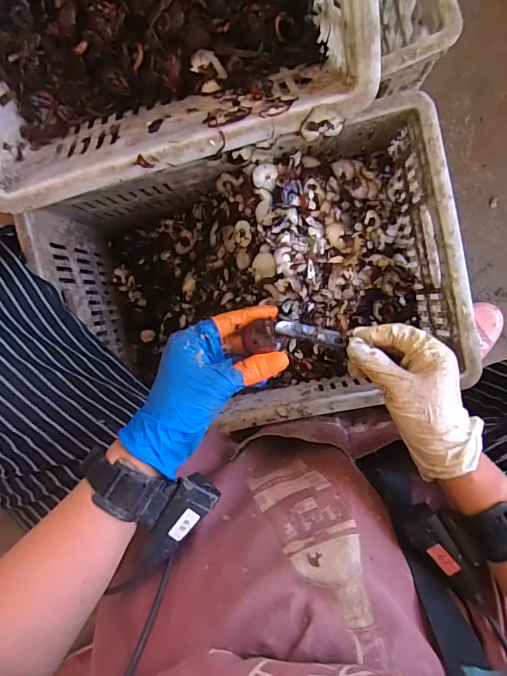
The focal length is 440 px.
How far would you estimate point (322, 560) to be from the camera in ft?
1.033

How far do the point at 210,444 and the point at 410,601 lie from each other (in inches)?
8.91

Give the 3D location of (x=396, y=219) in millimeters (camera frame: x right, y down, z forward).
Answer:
(188, -155, 576)

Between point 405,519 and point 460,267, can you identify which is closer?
point 405,519

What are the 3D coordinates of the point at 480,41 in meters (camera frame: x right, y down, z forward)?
(0.357, -0.467, 0.693)

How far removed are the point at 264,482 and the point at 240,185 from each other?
0.334 metres

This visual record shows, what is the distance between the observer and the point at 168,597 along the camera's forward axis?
1.079 ft

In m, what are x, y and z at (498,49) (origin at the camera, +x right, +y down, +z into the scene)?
(0.387, -0.456, 0.694)

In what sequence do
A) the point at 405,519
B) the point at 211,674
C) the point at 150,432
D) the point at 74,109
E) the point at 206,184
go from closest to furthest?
the point at 211,674 → the point at 150,432 → the point at 405,519 → the point at 74,109 → the point at 206,184

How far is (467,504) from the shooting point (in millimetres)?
329

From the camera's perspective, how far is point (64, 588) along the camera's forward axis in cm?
29.7

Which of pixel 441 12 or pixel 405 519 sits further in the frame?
pixel 441 12

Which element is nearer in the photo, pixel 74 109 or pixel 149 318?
pixel 74 109

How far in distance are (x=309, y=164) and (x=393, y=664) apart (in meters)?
0.486

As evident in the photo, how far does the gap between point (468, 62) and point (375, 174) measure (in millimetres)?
325

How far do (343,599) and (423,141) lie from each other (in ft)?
1.417

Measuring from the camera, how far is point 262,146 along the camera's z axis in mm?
469

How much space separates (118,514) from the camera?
31.1 cm

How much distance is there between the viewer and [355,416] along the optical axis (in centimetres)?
52.1

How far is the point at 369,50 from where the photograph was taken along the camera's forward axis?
1.101ft

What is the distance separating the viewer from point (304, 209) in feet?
1.719

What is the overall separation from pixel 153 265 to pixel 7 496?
0.387 m

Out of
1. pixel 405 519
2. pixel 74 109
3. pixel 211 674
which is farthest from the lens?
pixel 74 109
